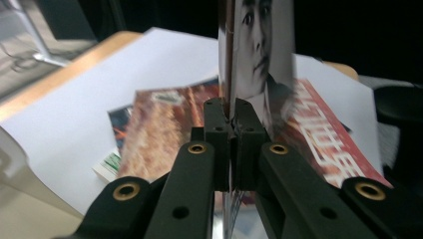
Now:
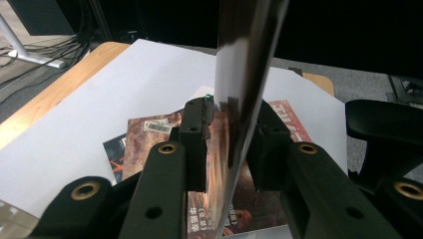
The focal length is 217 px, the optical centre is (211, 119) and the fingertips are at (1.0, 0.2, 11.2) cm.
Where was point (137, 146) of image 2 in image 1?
[143, 115]
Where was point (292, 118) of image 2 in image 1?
[314, 95]
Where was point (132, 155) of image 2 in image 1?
[136, 123]
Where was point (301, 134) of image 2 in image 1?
[325, 111]
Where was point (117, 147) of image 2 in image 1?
[121, 116]
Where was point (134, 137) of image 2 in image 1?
[140, 107]
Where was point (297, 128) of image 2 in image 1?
[320, 105]
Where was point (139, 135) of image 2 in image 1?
[145, 105]
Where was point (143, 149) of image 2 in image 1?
[149, 117]
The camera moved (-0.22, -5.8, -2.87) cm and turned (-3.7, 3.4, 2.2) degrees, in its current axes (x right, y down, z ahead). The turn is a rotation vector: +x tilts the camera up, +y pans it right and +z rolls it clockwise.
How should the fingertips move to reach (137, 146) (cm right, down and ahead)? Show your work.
Same point in image 1: (143, 115)
Lens distortion: small
Corrected for the turn = (143, 115) rotated by (3.7, -3.4, -2.2) degrees = (128, 104)
Parallax in y = 104 - 146 = -42 px
Pixels from centre = 104 - 119 = -15 px
Depth = (focal length · move down - pixels from centre · move ahead) / parallax = (217 · (-5.8) - (-15) · (-2.87)) / (-42) = (-1258.6 - 43.05) / (-42) = -1301.65 / (-42) = 31.0 cm
Right of the camera = (x - centre x) · depth / focal length = (137 - 211) · 31.0 / 217 = -10.6 cm
Down from the camera = (y - centre y) · depth / focal length = (146 - 119) · 31.0 / 217 = 3.9 cm
Offset = (right, down, depth) - fingertips = (-10.6, 3.9, 31.0) - (1.0, 0.2, 11.2) = (-11.6, 3.7, 19.8) cm
Is that point where the fingertips would close? no
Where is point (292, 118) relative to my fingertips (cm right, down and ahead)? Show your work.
Same point in image 1: (314, 95)
Lens distortion: small
Corrected for the turn = (314, 95) rotated by (3.7, -3.4, -2.2) degrees = (298, 78)
Parallax in y = 78 - 118 = -40 px
Pixels from centre = 78 - 119 = -41 px
Depth = (focal length · move down - pixels from centre · move ahead) / parallax = (217 · (-5.8) - (-41) · (-2.87)) / (-40) = (-1258.6 - 117.67) / (-40) = -1376.27 / (-40) = 34.4 cm
Right of the camera = (x - centre x) · depth / focal length = (292 - 211) · 34.4 / 217 = 12.8 cm
Down from the camera = (y - centre y) · depth / focal length = (118 - 119) · 34.4 / 217 = -0.2 cm
Offset = (right, down, depth) - fingertips = (12.8, -0.2, 34.4) - (1.0, 0.2, 11.2) = (11.8, -0.4, 23.2) cm
Is that point where the fingertips would close? no
